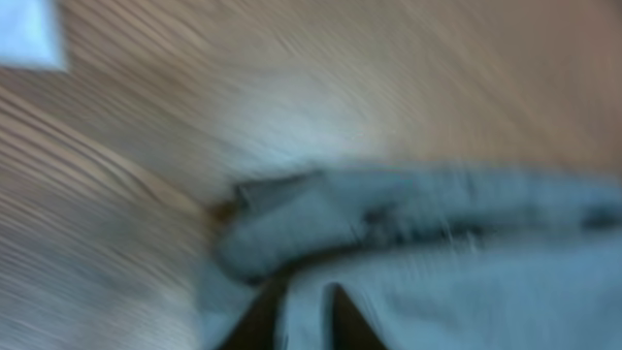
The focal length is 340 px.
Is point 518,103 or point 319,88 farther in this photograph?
point 518,103

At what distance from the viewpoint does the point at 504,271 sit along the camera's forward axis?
1.058ft

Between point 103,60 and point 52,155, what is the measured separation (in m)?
0.068

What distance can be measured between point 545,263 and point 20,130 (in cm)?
45.1

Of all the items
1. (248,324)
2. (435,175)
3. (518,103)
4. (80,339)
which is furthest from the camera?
(518,103)

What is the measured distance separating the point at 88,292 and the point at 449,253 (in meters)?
0.283

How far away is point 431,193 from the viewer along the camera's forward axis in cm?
29.1

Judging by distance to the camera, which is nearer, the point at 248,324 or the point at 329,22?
the point at 248,324

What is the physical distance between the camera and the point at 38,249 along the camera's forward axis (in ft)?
0.675

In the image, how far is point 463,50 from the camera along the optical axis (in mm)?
291

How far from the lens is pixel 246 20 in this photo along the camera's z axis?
235mm

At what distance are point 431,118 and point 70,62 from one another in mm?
266

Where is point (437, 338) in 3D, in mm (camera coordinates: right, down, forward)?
(115, 148, 303)

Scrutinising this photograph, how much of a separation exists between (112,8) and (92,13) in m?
0.013

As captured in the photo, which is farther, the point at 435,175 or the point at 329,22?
the point at 435,175

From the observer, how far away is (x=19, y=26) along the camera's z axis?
0.176 m

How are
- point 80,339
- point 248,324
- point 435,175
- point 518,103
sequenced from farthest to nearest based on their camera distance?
1. point 518,103
2. point 435,175
3. point 80,339
4. point 248,324

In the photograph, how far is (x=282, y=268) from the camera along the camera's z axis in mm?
255

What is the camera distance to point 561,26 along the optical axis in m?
0.323

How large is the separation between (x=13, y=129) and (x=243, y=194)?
0.144 m

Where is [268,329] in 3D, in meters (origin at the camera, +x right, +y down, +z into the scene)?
(-0.008, 0.031, 0.066)

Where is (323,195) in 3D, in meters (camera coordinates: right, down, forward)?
(0.009, 0.016, 0.261)

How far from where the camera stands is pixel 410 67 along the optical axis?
27.6 cm
